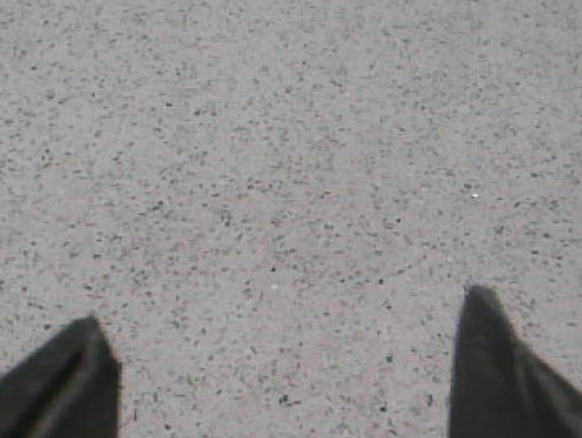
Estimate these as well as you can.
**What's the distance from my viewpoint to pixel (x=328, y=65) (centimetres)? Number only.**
39.0

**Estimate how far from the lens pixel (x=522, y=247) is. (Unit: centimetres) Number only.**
32.3

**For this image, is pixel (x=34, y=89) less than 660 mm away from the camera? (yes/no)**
yes

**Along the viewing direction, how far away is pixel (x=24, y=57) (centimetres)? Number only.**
37.8

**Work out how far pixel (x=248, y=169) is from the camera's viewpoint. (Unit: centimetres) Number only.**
34.2

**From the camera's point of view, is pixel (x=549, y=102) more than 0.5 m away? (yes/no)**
no

